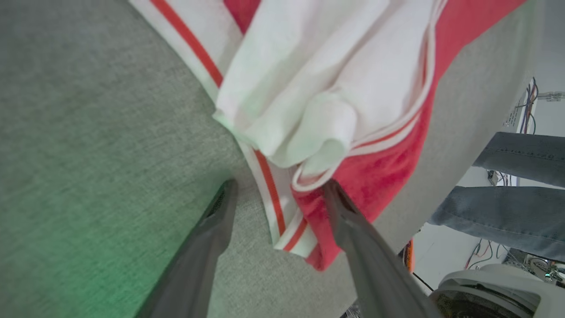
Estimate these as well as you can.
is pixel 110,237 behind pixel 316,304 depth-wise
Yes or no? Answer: No.
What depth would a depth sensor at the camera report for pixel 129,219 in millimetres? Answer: 84
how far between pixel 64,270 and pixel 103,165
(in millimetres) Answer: 45
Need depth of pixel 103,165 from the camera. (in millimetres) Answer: 77
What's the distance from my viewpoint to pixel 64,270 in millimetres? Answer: 78
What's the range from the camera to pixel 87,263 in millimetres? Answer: 81
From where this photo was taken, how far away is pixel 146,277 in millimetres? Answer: 91
